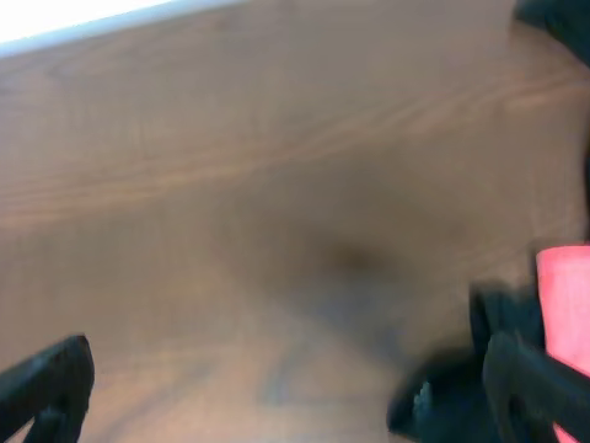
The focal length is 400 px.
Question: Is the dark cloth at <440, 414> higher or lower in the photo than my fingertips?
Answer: Lower.

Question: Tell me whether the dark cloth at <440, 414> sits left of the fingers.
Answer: No.

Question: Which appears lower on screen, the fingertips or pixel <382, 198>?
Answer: The fingertips.

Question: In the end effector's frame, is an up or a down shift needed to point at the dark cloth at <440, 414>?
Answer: Down.

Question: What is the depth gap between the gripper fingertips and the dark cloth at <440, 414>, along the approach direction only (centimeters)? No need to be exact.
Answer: About 13 cm.

